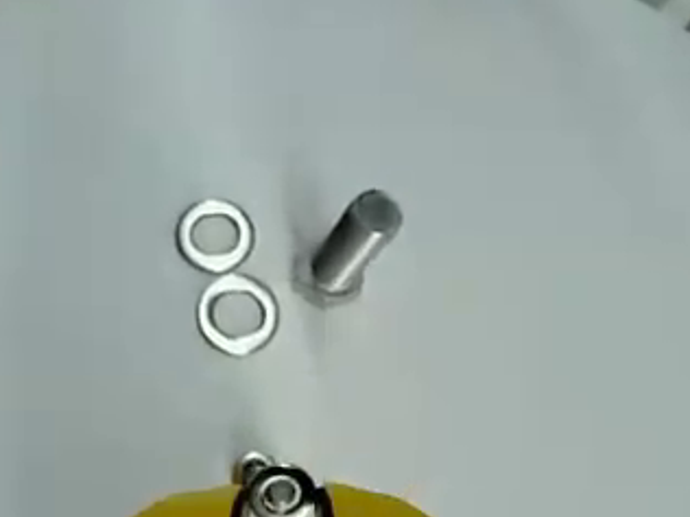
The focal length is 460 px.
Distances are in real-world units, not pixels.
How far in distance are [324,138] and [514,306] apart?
0.140m

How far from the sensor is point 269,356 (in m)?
0.195

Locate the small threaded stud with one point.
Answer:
(252, 470)

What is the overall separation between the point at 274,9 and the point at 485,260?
0.214 m

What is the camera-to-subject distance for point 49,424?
0.153 metres

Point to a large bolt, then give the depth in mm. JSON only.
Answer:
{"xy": [354, 243], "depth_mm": 165}

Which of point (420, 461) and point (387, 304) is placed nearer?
point (420, 461)

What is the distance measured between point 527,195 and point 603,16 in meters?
0.427

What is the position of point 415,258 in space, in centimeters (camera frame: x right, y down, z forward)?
(3.7, 0.0, 23.8)

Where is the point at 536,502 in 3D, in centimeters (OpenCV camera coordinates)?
(10.8, 12.7, 20.9)

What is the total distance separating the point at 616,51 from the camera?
45.2 cm

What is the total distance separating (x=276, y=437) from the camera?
18.3 centimetres

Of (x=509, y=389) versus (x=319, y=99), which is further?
(x=319, y=99)

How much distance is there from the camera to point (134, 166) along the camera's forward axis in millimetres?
209

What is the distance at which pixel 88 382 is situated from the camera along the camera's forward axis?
0.165m

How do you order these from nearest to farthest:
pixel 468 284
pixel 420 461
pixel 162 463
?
pixel 162 463, pixel 420 461, pixel 468 284

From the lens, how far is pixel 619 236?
12.08 inches

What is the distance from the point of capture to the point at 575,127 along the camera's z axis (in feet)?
1.112

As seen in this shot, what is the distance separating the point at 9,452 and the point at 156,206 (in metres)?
0.133
